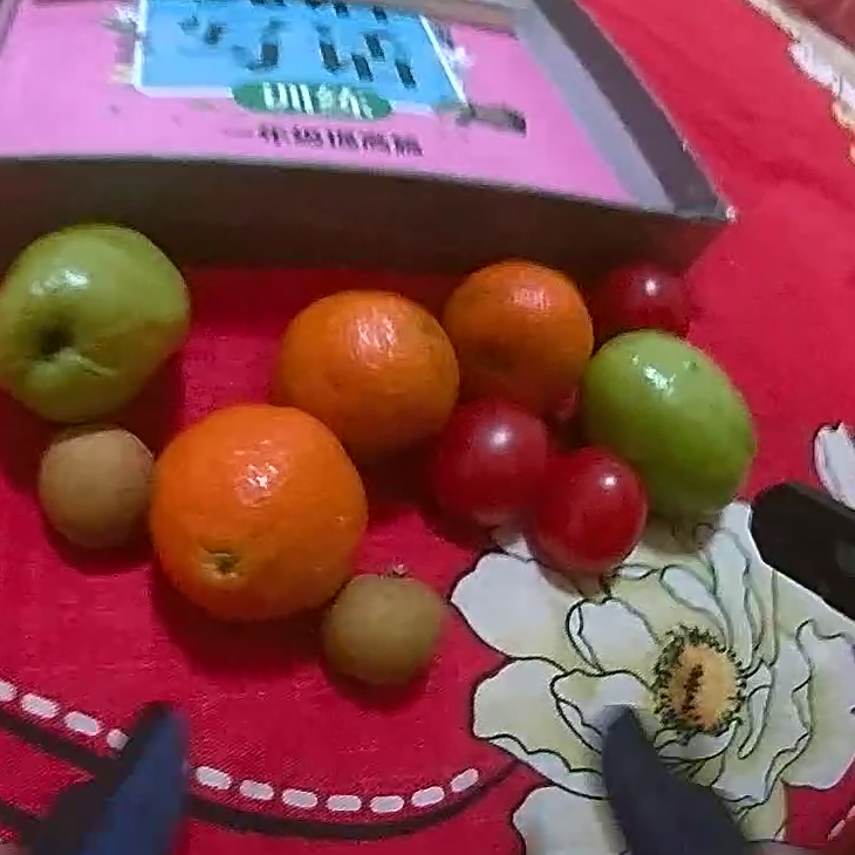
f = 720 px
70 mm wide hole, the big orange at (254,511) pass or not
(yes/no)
Yes
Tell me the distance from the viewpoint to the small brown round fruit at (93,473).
129 mm
